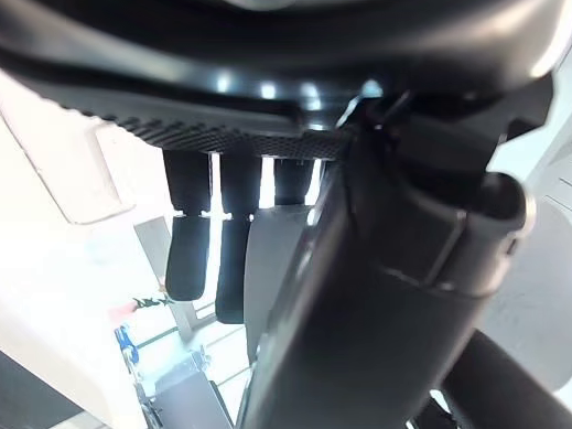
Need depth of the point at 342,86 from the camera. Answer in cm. 5.1 cm or so.
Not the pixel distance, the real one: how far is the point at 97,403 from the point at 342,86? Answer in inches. Straight line: 23.9 in.
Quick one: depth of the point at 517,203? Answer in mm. 54 mm or so.
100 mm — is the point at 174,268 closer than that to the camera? No
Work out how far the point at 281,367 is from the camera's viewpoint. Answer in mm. About 65 mm.
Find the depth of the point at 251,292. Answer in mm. Depth: 124 mm.
